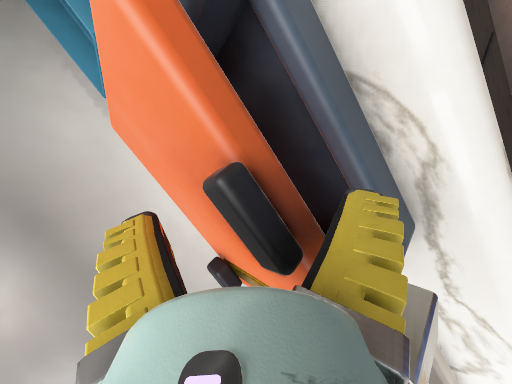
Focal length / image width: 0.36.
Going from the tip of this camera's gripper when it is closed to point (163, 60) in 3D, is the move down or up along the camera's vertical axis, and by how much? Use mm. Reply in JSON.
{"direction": "up", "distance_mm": 75}

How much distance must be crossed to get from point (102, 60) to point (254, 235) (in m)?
0.142

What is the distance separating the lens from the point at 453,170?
0.154 m

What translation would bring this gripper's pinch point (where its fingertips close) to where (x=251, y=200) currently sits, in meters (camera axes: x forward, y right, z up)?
(-0.031, 0.001, 0.015)

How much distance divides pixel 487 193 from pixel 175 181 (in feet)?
0.821

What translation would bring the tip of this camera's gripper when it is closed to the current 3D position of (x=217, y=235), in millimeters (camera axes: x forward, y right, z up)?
(87, -36, -25)

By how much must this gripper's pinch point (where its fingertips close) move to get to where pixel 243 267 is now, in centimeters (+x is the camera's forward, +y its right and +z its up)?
(9.8, -1.0, -6.1)

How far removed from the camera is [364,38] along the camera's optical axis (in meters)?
0.140

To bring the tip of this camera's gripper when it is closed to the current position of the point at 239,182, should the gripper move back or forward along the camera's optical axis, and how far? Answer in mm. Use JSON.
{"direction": "back", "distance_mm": 33}

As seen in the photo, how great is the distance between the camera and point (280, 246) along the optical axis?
0.301ft

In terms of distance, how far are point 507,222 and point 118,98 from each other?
0.313 meters

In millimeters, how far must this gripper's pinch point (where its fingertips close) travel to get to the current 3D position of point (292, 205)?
26

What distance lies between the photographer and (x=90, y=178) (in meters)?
0.609

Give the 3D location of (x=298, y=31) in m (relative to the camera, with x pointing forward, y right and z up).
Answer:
(0.131, 0.028, 0.104)

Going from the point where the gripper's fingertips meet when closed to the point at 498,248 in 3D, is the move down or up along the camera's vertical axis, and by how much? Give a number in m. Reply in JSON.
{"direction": "down", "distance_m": 0.028}

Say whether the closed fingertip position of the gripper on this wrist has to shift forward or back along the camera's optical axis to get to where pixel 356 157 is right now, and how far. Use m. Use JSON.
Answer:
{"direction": "forward", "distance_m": 0.039}

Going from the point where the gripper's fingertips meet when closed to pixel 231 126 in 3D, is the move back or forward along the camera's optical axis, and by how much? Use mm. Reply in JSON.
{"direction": "back", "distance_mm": 21}

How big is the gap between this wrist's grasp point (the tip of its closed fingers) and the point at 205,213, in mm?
79

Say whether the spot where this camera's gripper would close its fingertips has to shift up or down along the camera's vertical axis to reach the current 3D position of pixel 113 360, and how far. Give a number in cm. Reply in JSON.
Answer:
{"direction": "down", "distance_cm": 1.9}

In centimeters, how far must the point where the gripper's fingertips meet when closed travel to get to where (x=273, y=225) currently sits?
2.8
